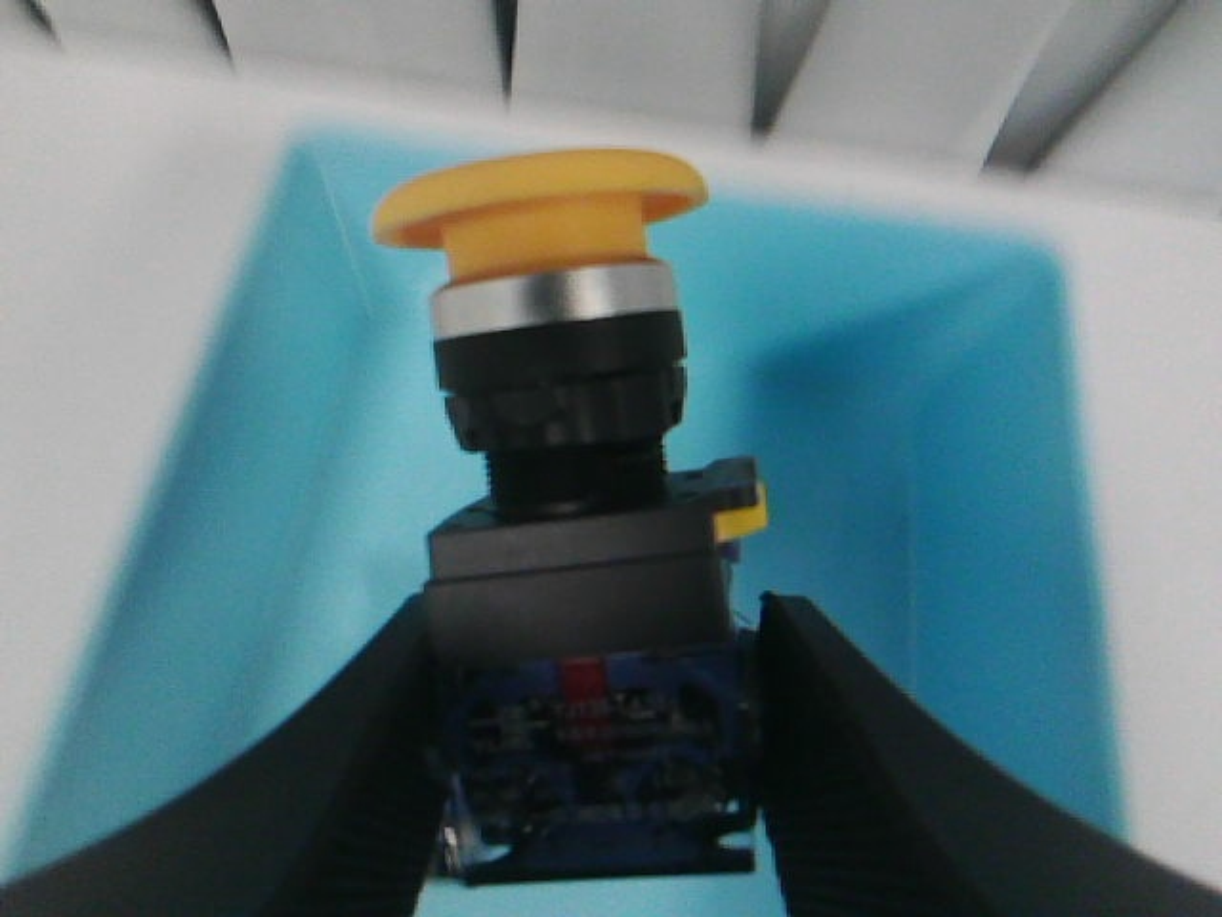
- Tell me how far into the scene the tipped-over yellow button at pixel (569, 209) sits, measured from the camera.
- 0.107 metres.
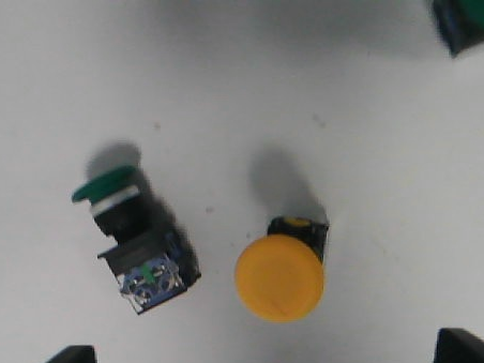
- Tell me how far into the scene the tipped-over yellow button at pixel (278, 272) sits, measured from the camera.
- 0.221 metres.
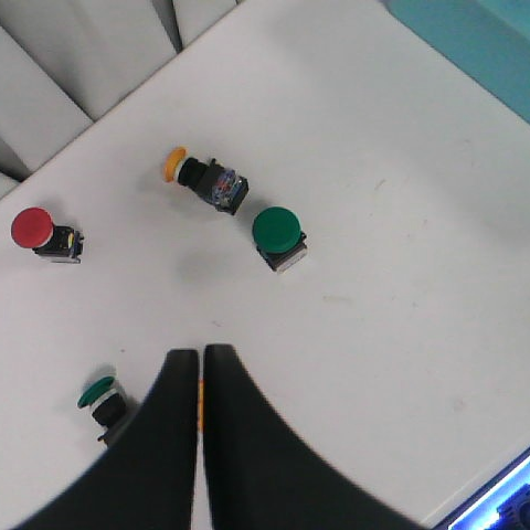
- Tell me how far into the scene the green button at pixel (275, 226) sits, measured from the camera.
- 0.429 metres.
